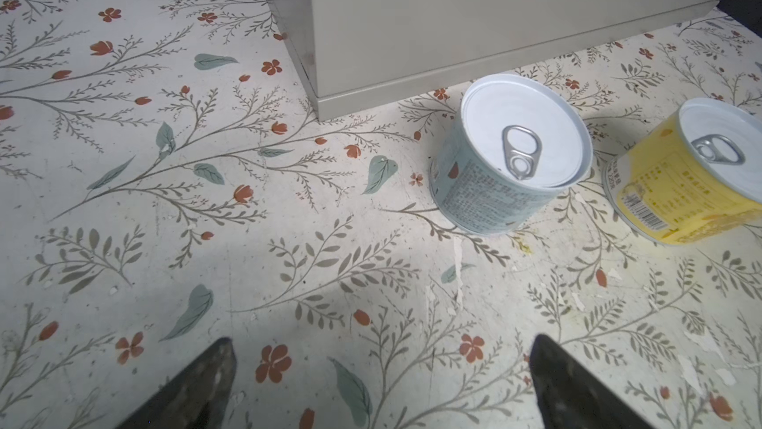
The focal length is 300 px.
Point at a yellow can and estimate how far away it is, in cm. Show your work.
Position in the image: (712, 172)
Edge pixels: (678, 109), (723, 230)
Span in the image = √((723 - 678)² + (230 - 109)²) = 129 px
Physical span ≈ 7.6 cm
Depth = focal length × physical span / span in the image = 300 × 7.6 / 129 = 17.7 cm
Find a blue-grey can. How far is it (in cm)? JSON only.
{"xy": [517, 146], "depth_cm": 16.0}
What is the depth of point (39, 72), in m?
0.211
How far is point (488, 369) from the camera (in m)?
0.160
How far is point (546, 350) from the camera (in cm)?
8.7
